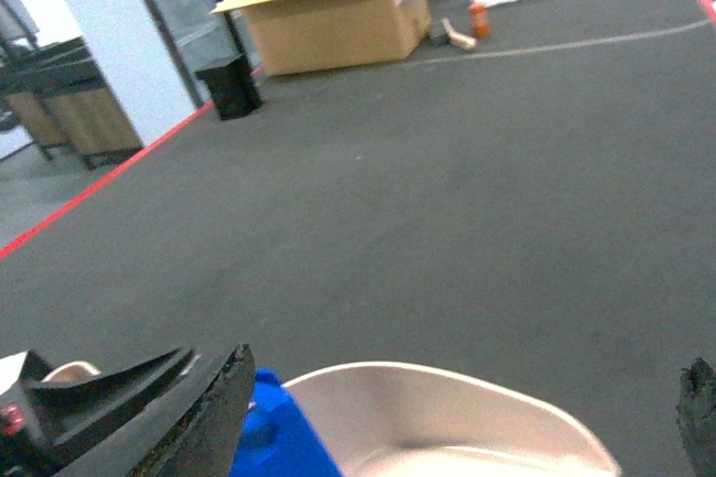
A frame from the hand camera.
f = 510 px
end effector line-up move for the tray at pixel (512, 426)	3.5 centimeters right, 13.6 centimeters down.
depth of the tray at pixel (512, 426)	24.9 centimeters.
